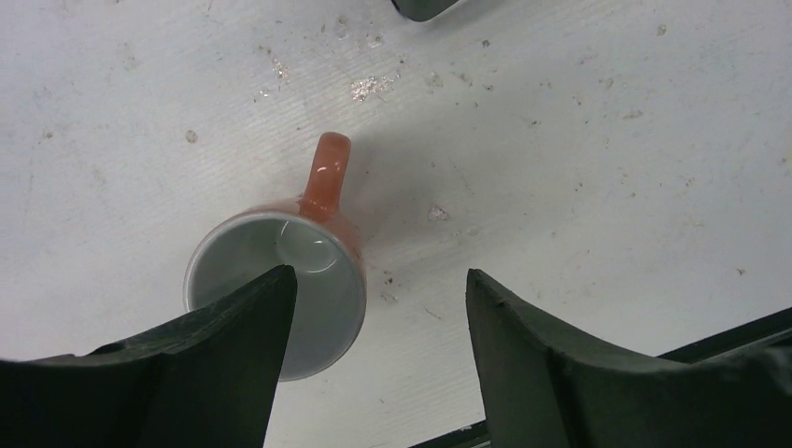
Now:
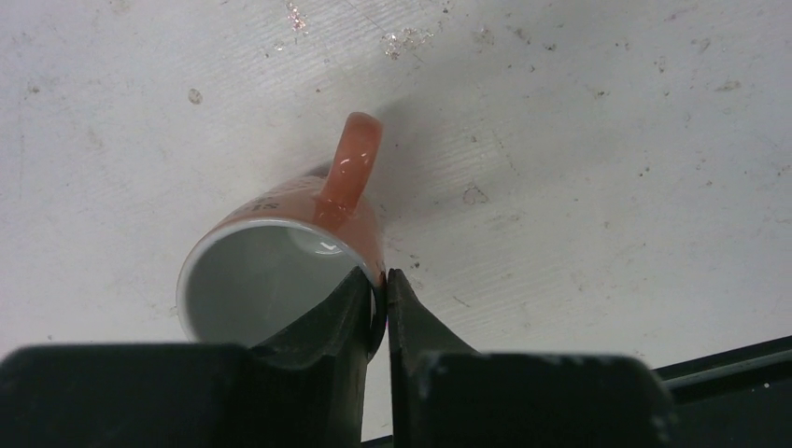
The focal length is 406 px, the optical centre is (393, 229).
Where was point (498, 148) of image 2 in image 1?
[454, 172]
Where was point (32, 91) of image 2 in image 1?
[46, 136]
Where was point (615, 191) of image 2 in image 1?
[556, 205]
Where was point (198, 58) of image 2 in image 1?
[195, 104]
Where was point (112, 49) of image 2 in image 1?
[121, 99]
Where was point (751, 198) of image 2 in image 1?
[669, 206]
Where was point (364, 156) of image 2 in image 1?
[337, 164]
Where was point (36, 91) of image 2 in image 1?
[50, 136]
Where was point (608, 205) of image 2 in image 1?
[552, 217]
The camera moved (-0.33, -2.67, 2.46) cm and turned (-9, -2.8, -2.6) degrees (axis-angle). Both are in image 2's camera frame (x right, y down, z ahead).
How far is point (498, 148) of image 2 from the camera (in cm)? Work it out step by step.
Same point in image 1: (454, 172)
Lens distortion: small
Without the rotation = (454, 172) rotated by (9, 2.8, 2.6) degrees = (481, 108)
Shift in y = 108 - 148 = -40 px
Pixels from centre = 108 - 229 = -121 px
Depth = (focal length · move down - pixels from centre · move ahead) / shift = (406 · (-2.67) - (-121) · 2.46) / (-40) = (-1084.02 - (-297.66)) / (-40) = -786.36 / (-40) = 19.7 cm
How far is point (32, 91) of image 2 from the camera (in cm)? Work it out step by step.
Same point in image 1: (46, 136)
Lens distortion: small
Without the rotation = (46, 136) rotated by (9, 2.8, 2.6) degrees = (68, 55)
Shift in x = 68 - 32 = 36 px
Pixels from centre = 68 - 393 = -325 px
Depth = (focal length · move right - pixels from centre · move ahead) / shift = (406 · (-0.33) - (-325) · 2.46) / 36 = (-133.98 - (-799.5)) / 36 = 665.52 / 36 = 18.5 cm
